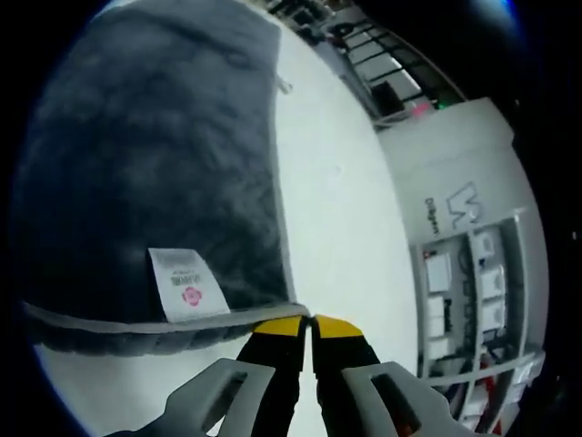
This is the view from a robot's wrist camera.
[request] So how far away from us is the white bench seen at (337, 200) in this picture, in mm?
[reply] 280 mm.
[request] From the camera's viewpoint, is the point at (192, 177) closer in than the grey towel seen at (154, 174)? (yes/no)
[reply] No.
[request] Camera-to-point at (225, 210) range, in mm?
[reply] 130 mm.
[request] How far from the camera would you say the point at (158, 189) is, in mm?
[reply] 92 mm.
